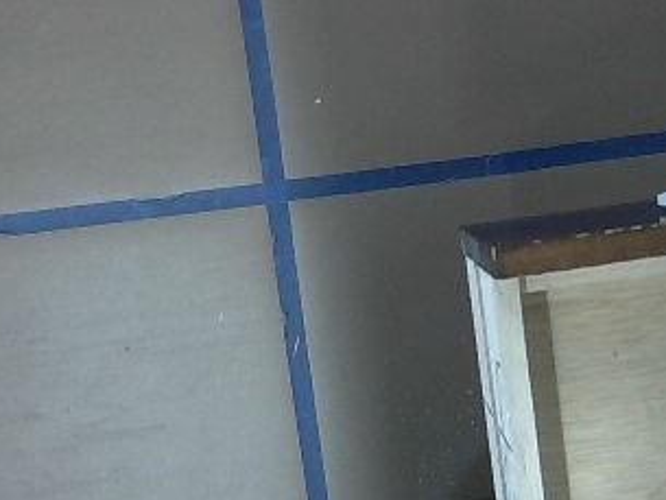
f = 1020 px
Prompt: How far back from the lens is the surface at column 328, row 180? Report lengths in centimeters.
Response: 47.0 cm

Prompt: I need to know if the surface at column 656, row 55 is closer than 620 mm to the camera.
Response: yes

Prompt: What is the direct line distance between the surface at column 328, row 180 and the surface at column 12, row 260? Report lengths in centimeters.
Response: 14.9 cm

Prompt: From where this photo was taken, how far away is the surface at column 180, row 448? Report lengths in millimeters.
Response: 492 mm

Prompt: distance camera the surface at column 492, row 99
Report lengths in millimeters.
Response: 464 mm

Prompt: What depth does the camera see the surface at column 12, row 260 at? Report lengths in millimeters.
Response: 477 mm

